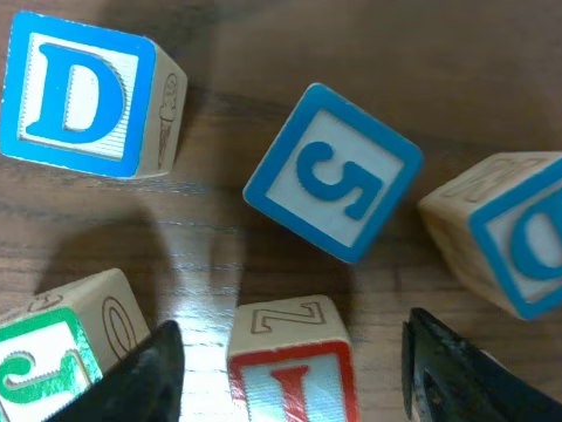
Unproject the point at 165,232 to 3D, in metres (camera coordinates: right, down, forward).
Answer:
(-0.034, 0.006, 0.114)

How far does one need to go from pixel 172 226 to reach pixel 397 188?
66 mm

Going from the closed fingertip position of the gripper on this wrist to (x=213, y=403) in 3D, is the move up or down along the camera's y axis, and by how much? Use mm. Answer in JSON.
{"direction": "down", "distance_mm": 27}

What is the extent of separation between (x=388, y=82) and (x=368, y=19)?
1.9cm

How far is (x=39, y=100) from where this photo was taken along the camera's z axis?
0.262 feet

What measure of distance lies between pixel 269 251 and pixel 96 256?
0.052 metres

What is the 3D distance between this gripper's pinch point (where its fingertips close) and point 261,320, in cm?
1.2

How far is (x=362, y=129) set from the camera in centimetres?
8.2

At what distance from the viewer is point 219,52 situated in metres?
0.108

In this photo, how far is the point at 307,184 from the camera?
83 millimetres

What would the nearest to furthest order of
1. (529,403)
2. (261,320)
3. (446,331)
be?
(529,403), (446,331), (261,320)

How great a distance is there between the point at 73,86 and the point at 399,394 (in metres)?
0.126

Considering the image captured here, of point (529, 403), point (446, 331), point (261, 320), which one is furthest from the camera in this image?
point (261, 320)

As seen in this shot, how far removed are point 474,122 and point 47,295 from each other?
0.132 metres

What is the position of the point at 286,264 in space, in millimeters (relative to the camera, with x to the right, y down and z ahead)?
(2, 16, 116)

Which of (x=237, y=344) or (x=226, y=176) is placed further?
(x=226, y=176)

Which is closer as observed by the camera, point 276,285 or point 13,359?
point 13,359

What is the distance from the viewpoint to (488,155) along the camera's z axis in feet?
0.374

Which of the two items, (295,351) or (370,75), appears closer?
(295,351)

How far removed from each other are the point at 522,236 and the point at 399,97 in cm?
5.1

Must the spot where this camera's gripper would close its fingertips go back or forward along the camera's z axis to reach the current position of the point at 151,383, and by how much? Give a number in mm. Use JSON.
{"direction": "back", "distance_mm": 24}

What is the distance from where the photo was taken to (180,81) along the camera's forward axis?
10.1 centimetres

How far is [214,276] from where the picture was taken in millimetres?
116

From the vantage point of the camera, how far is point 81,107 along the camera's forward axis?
8.0 centimetres

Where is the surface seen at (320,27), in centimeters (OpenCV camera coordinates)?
(1.1, -5.3, 10.8)

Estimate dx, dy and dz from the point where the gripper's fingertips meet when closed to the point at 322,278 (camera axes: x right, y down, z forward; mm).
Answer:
(12, -14, 22)

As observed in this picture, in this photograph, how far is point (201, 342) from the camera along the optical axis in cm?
11.9
